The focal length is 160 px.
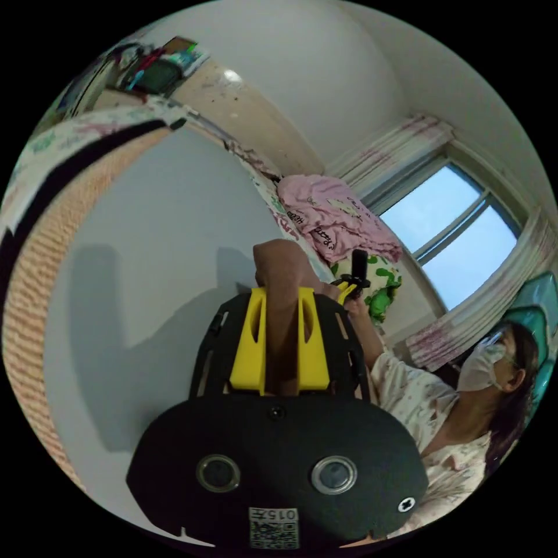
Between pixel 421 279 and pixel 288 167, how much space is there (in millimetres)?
2583

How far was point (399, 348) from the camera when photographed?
1.476 meters

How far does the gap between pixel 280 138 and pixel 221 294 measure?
9.135 feet

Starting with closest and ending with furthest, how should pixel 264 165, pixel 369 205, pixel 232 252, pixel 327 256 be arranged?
pixel 232 252 → pixel 327 256 → pixel 264 165 → pixel 369 205

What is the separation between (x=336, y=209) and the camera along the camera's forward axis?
1.143 meters

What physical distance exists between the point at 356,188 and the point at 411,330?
6.418ft

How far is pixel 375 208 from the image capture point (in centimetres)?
214.1

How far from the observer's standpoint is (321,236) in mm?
1030

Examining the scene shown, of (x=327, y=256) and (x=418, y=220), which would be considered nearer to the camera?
(x=327, y=256)

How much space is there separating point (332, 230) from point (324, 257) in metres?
0.201

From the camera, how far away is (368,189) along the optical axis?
5.999ft

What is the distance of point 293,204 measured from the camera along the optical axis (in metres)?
1.131

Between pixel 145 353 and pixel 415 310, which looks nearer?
pixel 145 353

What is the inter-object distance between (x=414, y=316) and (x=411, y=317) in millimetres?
31

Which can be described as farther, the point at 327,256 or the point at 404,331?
the point at 404,331

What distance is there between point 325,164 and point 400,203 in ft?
5.127

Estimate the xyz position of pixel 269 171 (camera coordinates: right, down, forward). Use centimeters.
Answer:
(-13.7, -127.1, 155.7)

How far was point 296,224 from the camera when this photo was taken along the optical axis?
1.009 metres

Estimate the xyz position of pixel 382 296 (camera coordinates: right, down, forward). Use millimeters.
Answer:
(844, 92, 1212)

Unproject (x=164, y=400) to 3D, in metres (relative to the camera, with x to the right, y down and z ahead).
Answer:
(-0.088, 0.085, 0.084)

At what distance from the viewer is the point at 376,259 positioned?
108.3cm

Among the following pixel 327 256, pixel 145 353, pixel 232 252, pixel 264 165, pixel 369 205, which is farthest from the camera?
pixel 369 205

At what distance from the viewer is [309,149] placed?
218.5cm
